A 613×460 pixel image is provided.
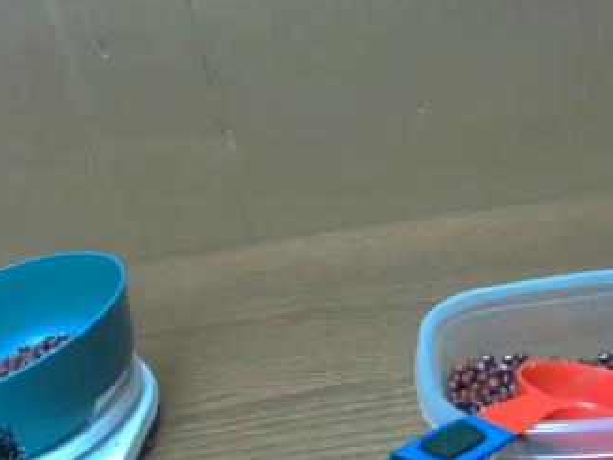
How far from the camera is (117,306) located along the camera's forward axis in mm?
366

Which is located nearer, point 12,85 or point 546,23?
point 546,23

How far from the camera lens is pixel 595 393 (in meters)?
0.275

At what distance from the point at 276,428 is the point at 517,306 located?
6.55 inches

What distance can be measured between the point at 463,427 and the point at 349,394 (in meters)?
0.166

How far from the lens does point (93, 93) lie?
621 millimetres

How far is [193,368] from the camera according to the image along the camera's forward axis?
1.533 feet

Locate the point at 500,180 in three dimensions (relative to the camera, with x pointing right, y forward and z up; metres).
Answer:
(0.191, 0.598, 0.049)

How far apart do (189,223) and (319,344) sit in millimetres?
265

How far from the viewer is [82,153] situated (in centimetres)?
65.1

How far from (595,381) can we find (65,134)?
1.828 feet

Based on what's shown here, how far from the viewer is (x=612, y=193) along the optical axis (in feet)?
1.906

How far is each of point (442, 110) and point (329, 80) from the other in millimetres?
111

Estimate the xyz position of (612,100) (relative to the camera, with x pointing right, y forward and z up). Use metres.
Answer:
(0.279, 0.552, 0.118)

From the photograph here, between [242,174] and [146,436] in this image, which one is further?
[242,174]

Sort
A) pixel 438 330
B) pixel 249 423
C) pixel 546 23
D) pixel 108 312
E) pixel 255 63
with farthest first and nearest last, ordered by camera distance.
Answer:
pixel 255 63 > pixel 546 23 > pixel 249 423 > pixel 108 312 > pixel 438 330

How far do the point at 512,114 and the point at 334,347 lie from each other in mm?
286

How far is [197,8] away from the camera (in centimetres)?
57.2

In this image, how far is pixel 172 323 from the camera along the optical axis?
540mm

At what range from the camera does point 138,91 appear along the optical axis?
2.011 ft

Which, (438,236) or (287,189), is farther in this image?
(287,189)

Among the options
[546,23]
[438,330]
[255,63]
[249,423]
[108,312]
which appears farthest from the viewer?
[255,63]

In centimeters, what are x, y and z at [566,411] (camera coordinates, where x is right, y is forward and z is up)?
(11.1, 25.7, -7.8)
